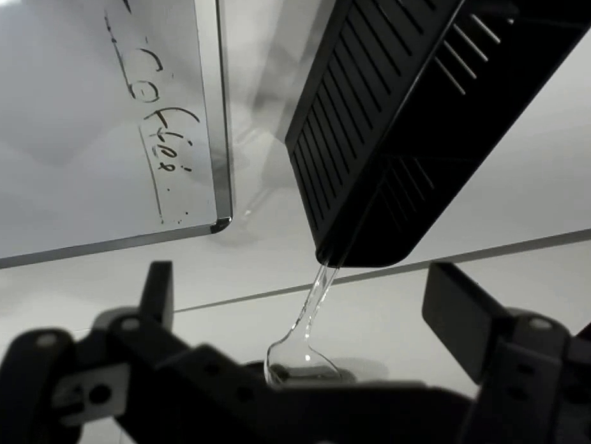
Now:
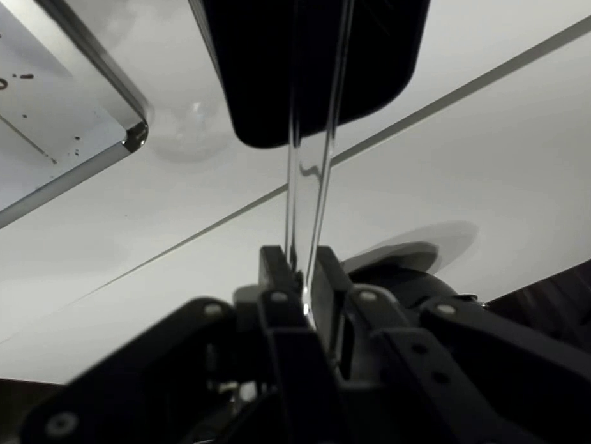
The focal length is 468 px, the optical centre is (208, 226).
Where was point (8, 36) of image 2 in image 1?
[195, 146]
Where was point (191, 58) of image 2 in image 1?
[277, 191]
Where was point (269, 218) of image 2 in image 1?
[257, 311]
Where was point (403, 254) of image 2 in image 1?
[330, 377]
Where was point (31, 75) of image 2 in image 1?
[190, 170]
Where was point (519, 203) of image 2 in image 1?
[423, 363]
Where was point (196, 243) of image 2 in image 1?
[198, 312]
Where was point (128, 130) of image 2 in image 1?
[218, 219]
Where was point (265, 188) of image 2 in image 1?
[268, 287]
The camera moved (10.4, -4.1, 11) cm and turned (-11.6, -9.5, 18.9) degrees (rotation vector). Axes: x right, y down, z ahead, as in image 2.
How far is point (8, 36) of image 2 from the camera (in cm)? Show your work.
In image 1: (195, 146)
Lens distortion: small
With the camera's turn undone = (195, 146) rotated by (11.6, 9.5, -18.9) degrees = (230, 41)
Shift in x = 230 - 8 = 222 px
Pixels from centre = 230 - 208 = 22 px
Depth = (focal length * move right - pixels from centre * move ahead) / shift = (468 * 10.4 - 22 * 11) / 222 = (4867.2 - 242) / 222 = 4625.2 / 222 = 20.8 cm
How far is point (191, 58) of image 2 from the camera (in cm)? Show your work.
In image 1: (277, 191)
Lens distortion: small
With the camera's turn undone = (277, 191) rotated by (11.6, 9.5, -18.9) degrees = (330, 55)
Shift in x = 330 - 191 = 139 px
Pixels from centre = 330 - 208 = 122 px
Depth = (focal length * move right - pixels from centre * move ahead) / shift = (468 * 10.4 - 122 * 11) / 139 = (4867.2 - 1342) / 139 = 3525.2 / 139 = 25.4 cm
